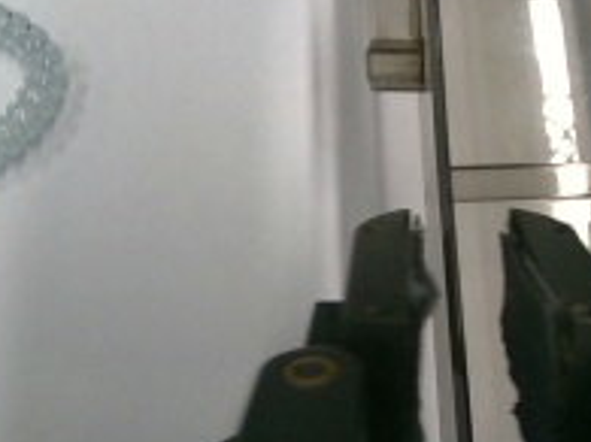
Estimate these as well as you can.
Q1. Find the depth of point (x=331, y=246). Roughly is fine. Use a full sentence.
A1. Point (x=331, y=246) sits 160 mm from the camera.

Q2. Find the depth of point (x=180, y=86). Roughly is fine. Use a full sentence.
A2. Point (x=180, y=86) sits 173 mm from the camera.

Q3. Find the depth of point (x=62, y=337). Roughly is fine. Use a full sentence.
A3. Point (x=62, y=337) sits 155 mm from the camera.

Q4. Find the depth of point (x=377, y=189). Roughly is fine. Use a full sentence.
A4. Point (x=377, y=189) sits 164 mm from the camera.

